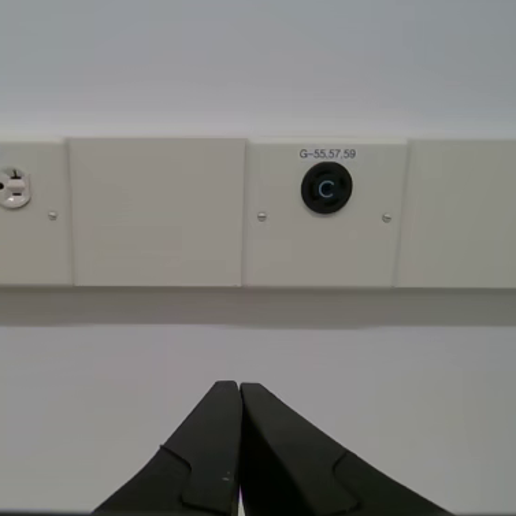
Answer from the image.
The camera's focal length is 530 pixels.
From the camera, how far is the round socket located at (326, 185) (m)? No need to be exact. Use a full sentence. The z-distance from the camera to the round socket located at (326, 185) is 0.43 m.
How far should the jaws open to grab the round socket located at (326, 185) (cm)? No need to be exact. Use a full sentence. The span of the round socket located at (326, 185) from edge to edge is 4 cm.
